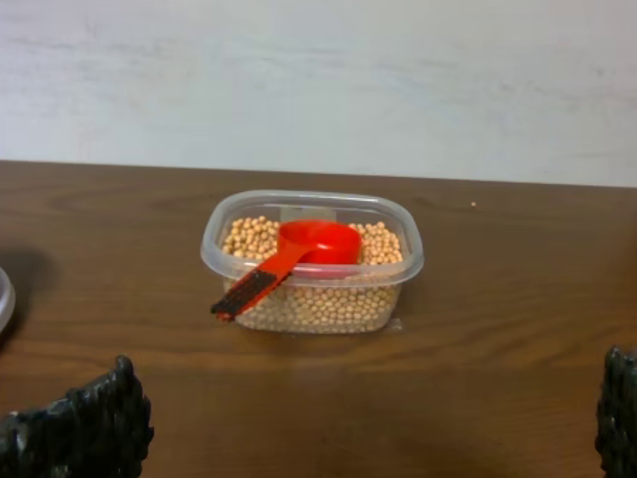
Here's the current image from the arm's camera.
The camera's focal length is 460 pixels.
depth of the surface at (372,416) I'd estimate 28.9 cm.
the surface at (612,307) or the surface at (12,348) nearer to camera The surface at (12,348) is closest.
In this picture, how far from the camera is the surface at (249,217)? The surface at (249,217) sits about 38.8 cm away.
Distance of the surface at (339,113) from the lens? Its depth is about 58.7 cm.
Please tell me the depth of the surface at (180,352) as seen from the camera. Somewhere near 33.5 cm.
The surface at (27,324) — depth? Roughly 35.7 cm from the viewpoint.
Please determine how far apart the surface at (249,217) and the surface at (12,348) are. Around 18.8 cm.
